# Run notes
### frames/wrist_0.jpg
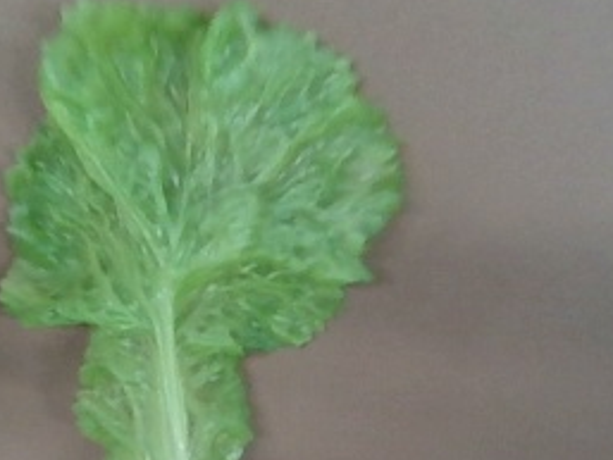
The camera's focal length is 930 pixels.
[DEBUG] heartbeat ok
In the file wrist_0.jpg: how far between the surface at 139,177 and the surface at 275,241 Around 4.5 centimetres.
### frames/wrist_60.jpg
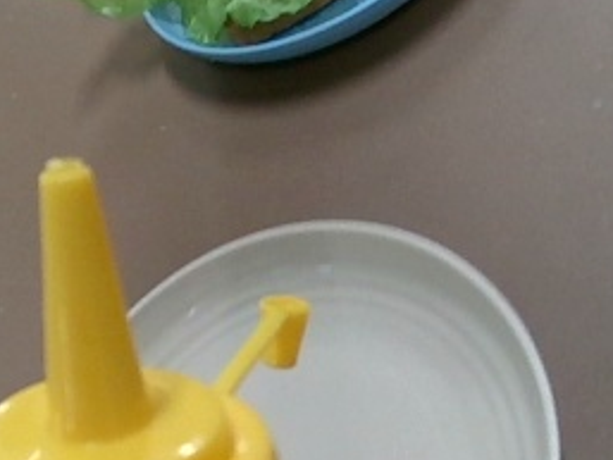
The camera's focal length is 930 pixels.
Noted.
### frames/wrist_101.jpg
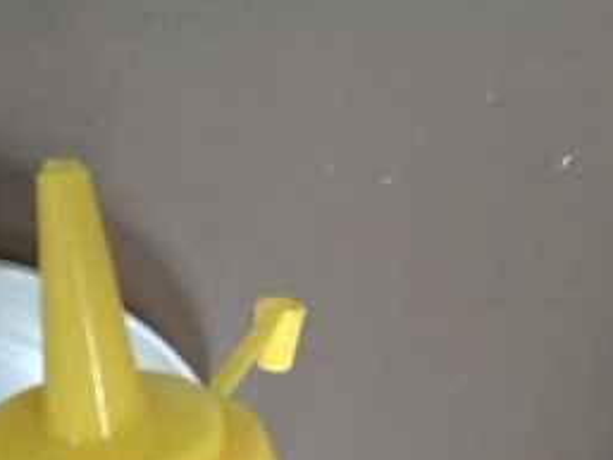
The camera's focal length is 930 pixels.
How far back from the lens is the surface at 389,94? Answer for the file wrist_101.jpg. Roughly 30.4 centimetres.
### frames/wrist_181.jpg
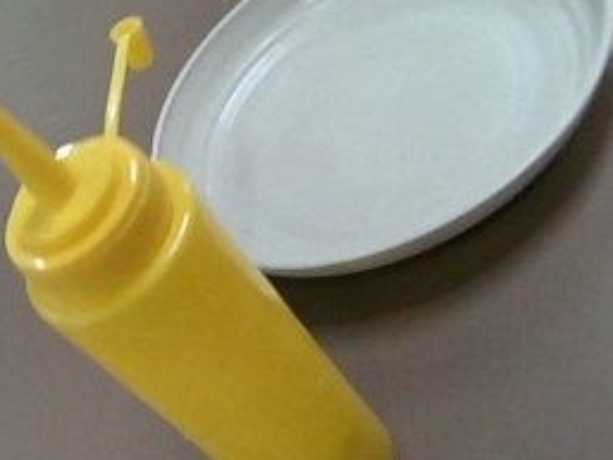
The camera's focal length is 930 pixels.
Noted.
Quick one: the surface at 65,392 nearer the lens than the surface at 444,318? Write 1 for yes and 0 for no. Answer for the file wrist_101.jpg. 1
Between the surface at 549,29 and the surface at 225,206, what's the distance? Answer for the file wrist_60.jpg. Somewhere around 15.3 centimetres.
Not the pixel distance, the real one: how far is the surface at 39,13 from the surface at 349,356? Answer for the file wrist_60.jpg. The distance is about 35.4 centimetres.
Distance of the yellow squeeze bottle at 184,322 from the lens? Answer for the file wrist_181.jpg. Maybe 21.0 centimetres.
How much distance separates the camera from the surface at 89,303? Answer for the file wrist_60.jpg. Maybe 9.4 centimetres.
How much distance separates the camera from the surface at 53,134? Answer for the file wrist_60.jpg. I'd say 50.7 centimetres.
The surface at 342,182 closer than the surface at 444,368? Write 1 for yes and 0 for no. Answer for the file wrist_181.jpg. 0
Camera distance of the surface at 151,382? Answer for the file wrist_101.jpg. Estimated at 10.2 centimetres.
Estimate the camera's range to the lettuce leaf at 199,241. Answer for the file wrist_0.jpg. About 27.6 centimetres.
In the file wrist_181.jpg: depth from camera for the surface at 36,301 Around 20.6 centimetres.
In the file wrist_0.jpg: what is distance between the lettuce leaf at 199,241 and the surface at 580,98 Just about 12.2 centimetres.
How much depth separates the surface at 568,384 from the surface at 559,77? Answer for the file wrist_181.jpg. Just about 7.4 centimetres.
